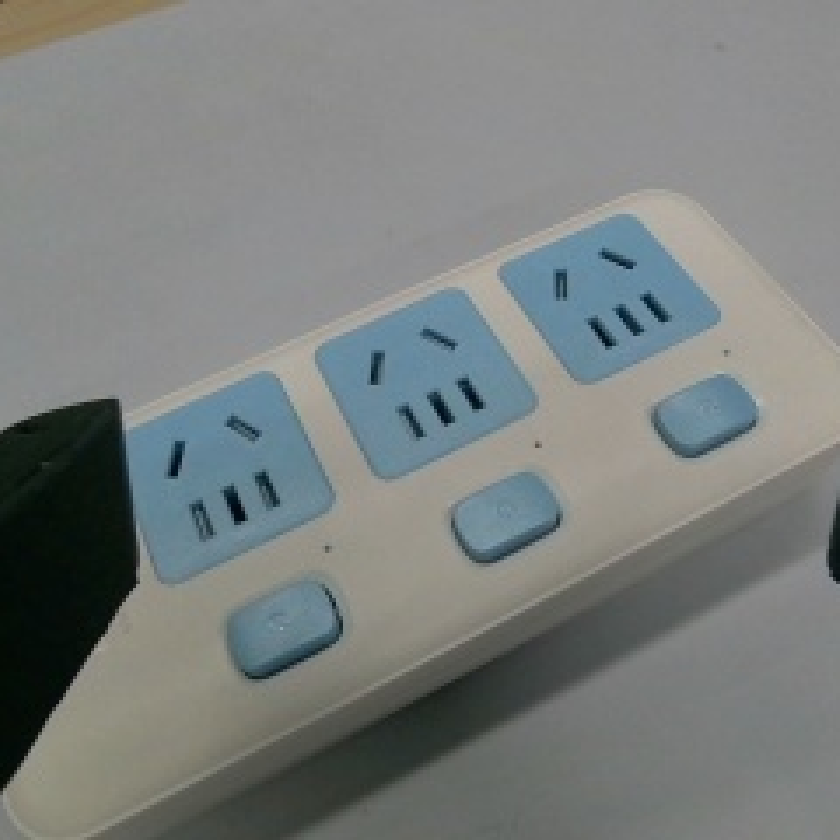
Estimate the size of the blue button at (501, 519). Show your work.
Physical size ≈ 1.8 cm
Opposite edges: (458, 541), (552, 494)
Apparent size = √((552 − 458)² + (541 − 494)²) = 105 px
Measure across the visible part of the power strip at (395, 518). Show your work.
Physical size ≈ 7.1 cm
Opposite edges: (302, 339), (473, 668)
Apparent size = √((473 − 302)² + (668 − 339)²) = 371 px
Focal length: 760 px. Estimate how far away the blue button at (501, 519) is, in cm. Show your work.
Depth = focal length × physical size ÷ apparent size = 760 × 1.8 ÷ 105 = 13.0 cm
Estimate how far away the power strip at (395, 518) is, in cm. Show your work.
Depth = focal length × physical size ÷ apparent size = 760 × 7.1 ÷ 371 = 14.5 cm
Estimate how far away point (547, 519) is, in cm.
13.0
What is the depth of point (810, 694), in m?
0.141
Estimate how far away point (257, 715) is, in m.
0.119
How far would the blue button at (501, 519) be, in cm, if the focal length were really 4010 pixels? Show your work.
Depth = focal length × physical size ÷ apparent size = 4010 × 1.8 ÷ 105 = 68.7 cm
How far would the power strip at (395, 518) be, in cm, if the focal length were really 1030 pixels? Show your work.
Depth = focal length × physical size ÷ apparent size = 1030 × 7.1 ÷ 371 = 19.7 cm
